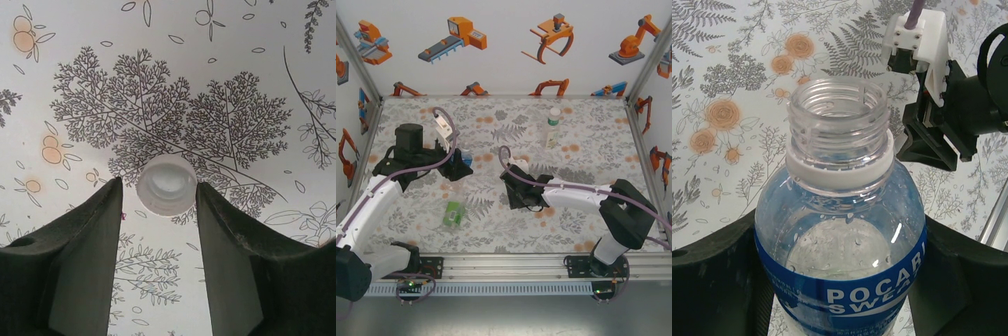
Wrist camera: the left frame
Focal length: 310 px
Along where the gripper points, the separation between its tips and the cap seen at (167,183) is 0.006 meters.
